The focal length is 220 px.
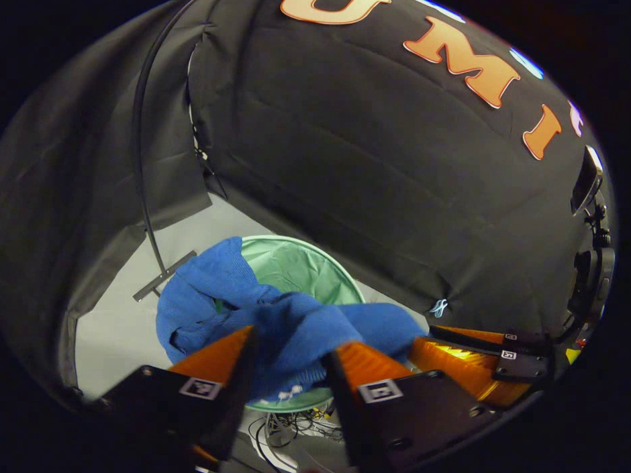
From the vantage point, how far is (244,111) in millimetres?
572

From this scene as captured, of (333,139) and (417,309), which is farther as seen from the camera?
(417,309)

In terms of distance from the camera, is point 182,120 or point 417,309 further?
point 417,309

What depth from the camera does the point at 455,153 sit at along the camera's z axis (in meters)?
0.496

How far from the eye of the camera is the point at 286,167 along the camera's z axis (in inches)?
28.20

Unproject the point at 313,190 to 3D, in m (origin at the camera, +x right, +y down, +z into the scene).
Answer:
(-0.004, -0.190, 0.760)

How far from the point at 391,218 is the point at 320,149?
37.2cm

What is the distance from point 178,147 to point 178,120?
0.127 metres

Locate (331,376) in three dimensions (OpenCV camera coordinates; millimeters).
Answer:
(10, 82, 89)

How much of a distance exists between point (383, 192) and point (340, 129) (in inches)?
10.79

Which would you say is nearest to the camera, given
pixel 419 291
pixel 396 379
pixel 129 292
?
pixel 396 379

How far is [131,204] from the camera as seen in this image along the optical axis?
571 millimetres

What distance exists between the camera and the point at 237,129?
0.635 m

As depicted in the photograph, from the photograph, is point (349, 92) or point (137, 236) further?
point (137, 236)

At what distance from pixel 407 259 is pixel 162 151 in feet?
3.623

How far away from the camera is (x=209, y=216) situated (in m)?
0.887

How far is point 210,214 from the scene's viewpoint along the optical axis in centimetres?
89.1

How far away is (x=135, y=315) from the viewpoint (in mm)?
495

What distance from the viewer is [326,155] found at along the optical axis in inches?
25.27

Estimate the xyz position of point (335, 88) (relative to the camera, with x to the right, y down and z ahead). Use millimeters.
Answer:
(66, -457, 454)

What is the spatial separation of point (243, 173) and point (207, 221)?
297 mm

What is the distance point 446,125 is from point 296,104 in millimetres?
442

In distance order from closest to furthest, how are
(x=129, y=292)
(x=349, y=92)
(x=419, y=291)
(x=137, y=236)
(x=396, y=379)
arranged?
(x=396, y=379) → (x=349, y=92) → (x=129, y=292) → (x=137, y=236) → (x=419, y=291)
